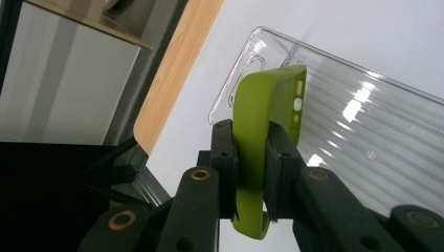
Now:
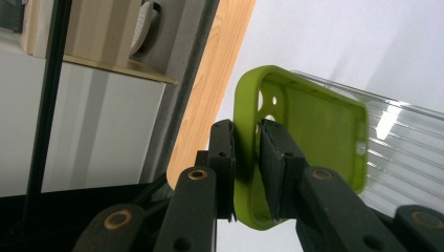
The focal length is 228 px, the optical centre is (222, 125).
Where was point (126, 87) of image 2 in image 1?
[96, 43]
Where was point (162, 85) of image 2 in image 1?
[137, 48]
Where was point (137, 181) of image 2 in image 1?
[101, 142]
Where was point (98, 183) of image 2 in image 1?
[57, 141]
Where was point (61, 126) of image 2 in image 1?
[17, 74]
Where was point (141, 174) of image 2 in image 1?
[106, 136]
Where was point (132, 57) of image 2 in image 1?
[106, 13]
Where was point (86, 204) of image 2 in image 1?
[42, 160]
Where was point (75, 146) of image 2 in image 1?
[33, 99]
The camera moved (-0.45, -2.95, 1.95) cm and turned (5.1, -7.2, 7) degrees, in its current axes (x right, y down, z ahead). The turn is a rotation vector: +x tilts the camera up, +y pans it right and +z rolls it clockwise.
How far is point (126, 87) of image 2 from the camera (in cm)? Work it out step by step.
In image 1: (96, 43)
Lens distortion: small
With the camera's turn undone = (96, 43) rotated by (-5.1, 7.2, -7) degrees = (127, 82)
Disparity in y = 82 - 87 = -5 px, too small to triangulate
Depth by eye ~ 124.9 cm
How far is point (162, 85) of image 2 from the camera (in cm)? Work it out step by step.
In image 1: (137, 48)
Lens distortion: small
With the camera's turn undone = (137, 48) rotated by (-5.1, 7.2, -7) degrees = (163, 81)
Disparity in y = 81 - 85 = -4 px, too small to triangulate
Depth by eye ~ 141.3 cm
